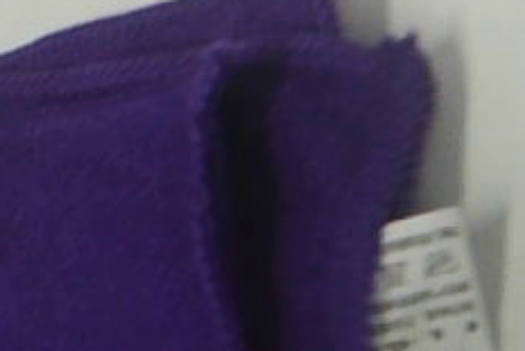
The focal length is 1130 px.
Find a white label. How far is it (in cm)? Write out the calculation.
Pixel: (431, 322)
Edges: (372, 322), (486, 308)
Apparent size = sqrt((486 - 372)^2 + (322 - 308)^2) = 115 px
Real size: about 1.7 cm
Distance = focal length * real size / apparent size = 1130 * 1.7 / 115 = 16.7 cm
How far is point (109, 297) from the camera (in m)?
0.201
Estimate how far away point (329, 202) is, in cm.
17.6
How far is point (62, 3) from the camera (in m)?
0.238
